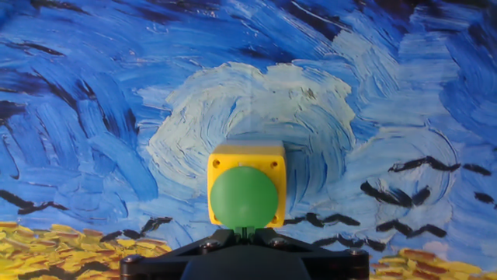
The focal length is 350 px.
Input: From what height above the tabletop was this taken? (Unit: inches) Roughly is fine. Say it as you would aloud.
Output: Fifteen inches
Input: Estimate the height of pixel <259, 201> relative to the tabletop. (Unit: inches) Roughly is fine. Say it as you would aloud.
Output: Three inches
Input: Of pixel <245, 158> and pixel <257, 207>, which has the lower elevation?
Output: Pixel <245, 158>
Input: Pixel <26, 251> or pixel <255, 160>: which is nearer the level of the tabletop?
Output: Pixel <26, 251>
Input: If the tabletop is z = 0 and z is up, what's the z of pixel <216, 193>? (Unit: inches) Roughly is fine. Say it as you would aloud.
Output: Three inches
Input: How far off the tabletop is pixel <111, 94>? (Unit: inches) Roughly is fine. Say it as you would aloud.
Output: Zero inches
